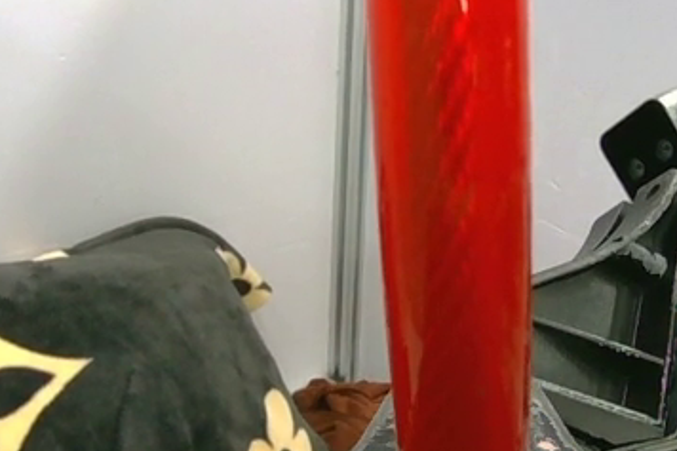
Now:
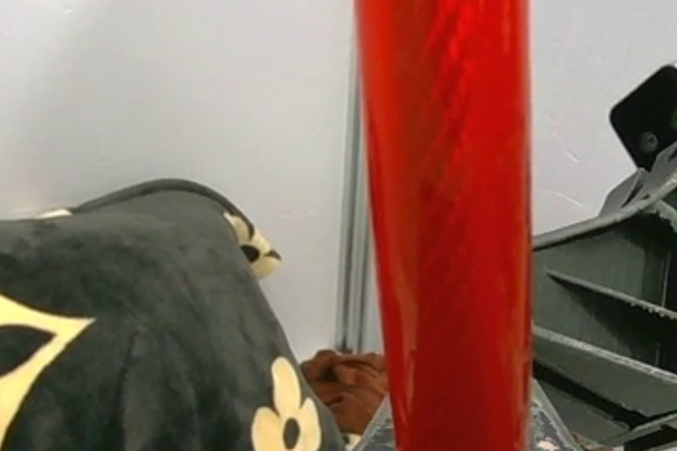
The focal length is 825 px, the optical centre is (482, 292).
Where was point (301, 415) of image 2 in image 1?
[294, 446]
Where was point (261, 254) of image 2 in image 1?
[252, 287]
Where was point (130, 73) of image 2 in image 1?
[122, 116]
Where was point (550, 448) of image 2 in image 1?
on the gripper
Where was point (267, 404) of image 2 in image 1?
[260, 436]
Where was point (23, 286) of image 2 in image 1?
[23, 329]
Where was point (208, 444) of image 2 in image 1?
out of view
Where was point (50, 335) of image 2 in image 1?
[49, 376]
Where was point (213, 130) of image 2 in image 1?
[204, 168]
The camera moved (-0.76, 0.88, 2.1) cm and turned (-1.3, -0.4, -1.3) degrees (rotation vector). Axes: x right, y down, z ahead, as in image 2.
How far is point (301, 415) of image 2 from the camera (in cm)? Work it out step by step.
Same point in image 1: (294, 446)
Lens distortion: small
Corrected for the turn = (294, 446) rotated by (1.3, 0.4, 1.3) degrees = (298, 422)
Disparity in y = 422 - 415 = 7 px, too small to triangulate
Depth by eye: about 65.9 cm
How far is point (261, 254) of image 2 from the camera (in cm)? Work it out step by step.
Same point in image 1: (252, 287)
Lens distortion: small
Corrected for the turn = (252, 287) rotated by (1.3, 0.4, 1.3) degrees = (258, 263)
Disparity in y = 263 - 254 = 9 px, too small to triangulate
Depth by eye: about 84.7 cm
